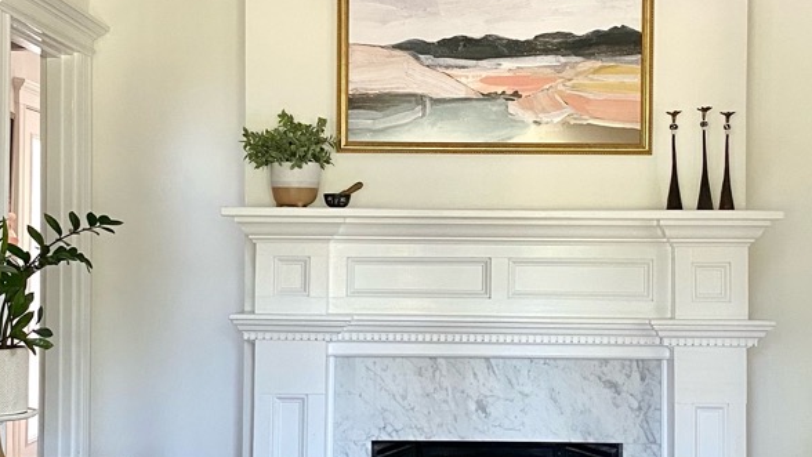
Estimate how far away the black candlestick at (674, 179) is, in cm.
393.9
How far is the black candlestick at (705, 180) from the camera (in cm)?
393.2
